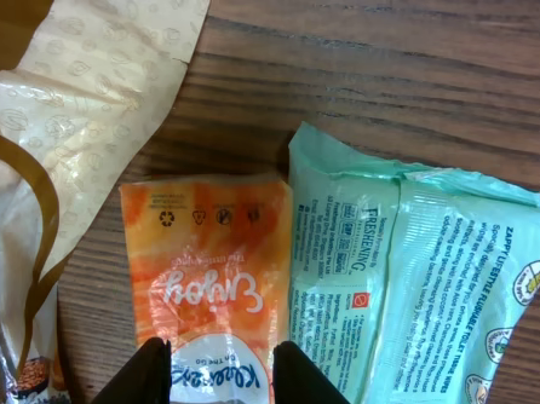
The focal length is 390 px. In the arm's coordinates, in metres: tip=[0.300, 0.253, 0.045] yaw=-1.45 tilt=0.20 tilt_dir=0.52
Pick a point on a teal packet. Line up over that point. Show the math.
Teal packet: at (429, 242)
Going straight down, the gripper lands at: (232, 307)
Gap right in the picture ≈ 0.054 m
Gap up in the picture ≈ 0.024 m
Picture right, in the arm's axes = (cos(yaw), sin(yaw)) = (cos(-1.45), sin(-1.45)) = (0.121, -0.993)
Picture up, in the arm's axes = (-sin(yaw), cos(yaw)) = (0.993, 0.121)
Move = gap right * picture right + gap up * picture up = 0.054 * (0.121, -0.993) + 0.024 * (0.993, 0.121) = (0.030, -0.051) m
Goal = tip + move = (0.300, 0.253) + (0.030, -0.051) = (0.330, 0.202) m
Distance to move = sqrt(0.030^2 + (-0.051)^2) = 0.059 m
Lined up before moving (within 0.02 m)? 0.059 >= 0.02, so no
